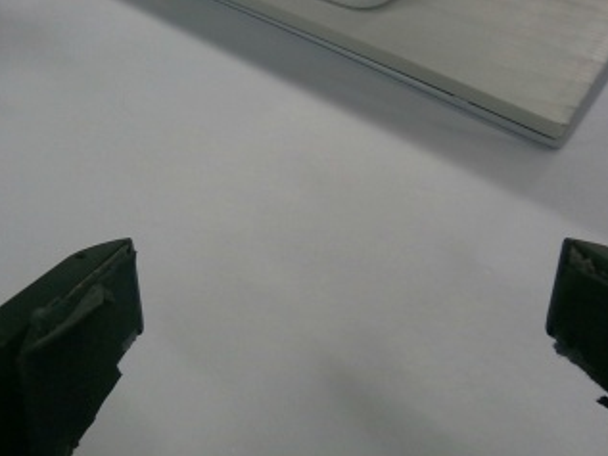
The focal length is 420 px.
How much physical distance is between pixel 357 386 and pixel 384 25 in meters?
0.224

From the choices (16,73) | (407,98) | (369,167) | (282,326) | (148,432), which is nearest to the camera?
(148,432)

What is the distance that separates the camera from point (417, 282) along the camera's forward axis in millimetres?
178

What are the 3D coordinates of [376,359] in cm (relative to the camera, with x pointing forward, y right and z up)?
(16.0, 2.8, -5.1)

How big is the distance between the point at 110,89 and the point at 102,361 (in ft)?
0.781

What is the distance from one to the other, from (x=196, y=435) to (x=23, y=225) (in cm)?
13.6

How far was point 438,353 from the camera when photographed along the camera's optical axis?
16.0 cm

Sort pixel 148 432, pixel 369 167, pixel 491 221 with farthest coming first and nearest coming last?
pixel 369 167
pixel 491 221
pixel 148 432

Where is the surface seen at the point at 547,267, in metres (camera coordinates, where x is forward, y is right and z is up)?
(0.180, 0.106, -0.017)

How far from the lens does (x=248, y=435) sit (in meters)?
0.146

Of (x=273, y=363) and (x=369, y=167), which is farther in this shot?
(x=369, y=167)

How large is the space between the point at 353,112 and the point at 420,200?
7.3 centimetres

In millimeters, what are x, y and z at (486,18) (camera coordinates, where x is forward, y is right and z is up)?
(273, 121, 139)

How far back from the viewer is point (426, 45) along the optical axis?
0.838 ft

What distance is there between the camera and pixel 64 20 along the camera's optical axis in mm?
313

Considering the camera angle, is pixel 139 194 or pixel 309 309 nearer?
pixel 309 309

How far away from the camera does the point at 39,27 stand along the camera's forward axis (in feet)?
1.008

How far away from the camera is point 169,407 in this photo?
0.499 ft

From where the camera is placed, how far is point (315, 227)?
0.646 feet

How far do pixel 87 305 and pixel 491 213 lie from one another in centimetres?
18.1

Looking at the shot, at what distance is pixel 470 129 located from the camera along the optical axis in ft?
0.759

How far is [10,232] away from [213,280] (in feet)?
0.347

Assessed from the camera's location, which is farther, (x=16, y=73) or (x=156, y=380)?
(x=16, y=73)
